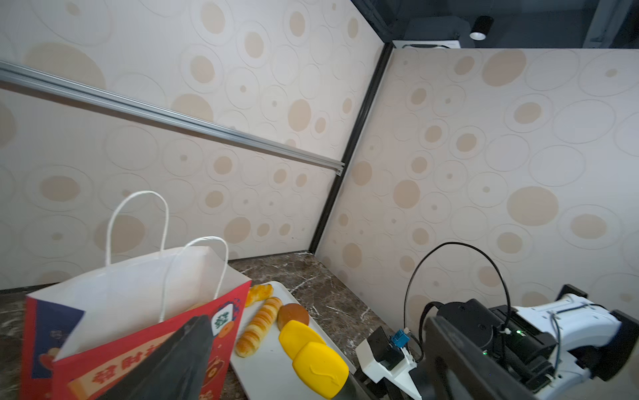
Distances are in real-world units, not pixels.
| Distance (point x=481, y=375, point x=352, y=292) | 91.9 cm |
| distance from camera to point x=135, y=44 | 47.5 cm |
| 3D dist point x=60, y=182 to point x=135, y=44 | 32.4 cm |
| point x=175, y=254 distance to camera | 35.6 cm |
